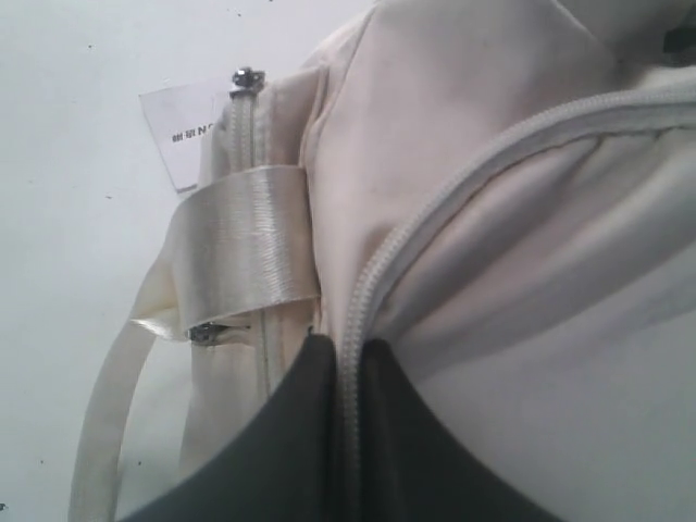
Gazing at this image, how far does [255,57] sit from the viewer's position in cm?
36.2

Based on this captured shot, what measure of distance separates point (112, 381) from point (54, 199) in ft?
0.39

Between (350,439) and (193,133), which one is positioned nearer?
(350,439)

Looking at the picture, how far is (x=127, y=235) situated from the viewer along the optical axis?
305mm

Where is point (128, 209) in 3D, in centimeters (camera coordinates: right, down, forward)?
(-12.6, -1.7, 31.1)

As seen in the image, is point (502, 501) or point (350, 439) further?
point (350, 439)

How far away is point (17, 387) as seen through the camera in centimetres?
26.9

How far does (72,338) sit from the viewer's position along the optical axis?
0.28 meters

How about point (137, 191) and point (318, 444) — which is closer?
point (318, 444)

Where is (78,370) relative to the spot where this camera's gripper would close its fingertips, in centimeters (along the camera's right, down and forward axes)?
(-13.6, 3.5, 15.5)

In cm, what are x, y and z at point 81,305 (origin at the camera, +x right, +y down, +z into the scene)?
(-14.1, 3.5, 28.8)

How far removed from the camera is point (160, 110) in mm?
336

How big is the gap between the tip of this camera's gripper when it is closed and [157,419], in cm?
16.7

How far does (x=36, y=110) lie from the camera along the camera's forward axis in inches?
12.92

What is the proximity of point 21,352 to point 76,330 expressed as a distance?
2.8 cm

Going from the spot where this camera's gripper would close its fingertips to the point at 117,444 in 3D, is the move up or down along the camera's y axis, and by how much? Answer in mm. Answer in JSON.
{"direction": "down", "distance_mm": 62}

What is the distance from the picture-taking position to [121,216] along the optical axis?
30.9 centimetres

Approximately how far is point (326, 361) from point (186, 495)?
44 mm

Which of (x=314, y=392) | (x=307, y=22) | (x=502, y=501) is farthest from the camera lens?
(x=307, y=22)

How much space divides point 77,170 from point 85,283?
7.1cm

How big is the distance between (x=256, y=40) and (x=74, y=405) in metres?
0.25

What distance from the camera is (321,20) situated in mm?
380

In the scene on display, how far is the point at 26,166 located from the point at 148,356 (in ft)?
0.47

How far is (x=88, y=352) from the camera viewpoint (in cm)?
27.9

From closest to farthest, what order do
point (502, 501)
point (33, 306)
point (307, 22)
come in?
point (502, 501), point (33, 306), point (307, 22)

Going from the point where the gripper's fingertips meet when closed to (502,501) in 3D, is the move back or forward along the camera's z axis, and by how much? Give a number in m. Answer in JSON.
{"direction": "back", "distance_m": 0.056}

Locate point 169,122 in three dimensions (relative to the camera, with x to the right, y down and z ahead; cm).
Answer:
(-11.0, -7.2, 33.4)
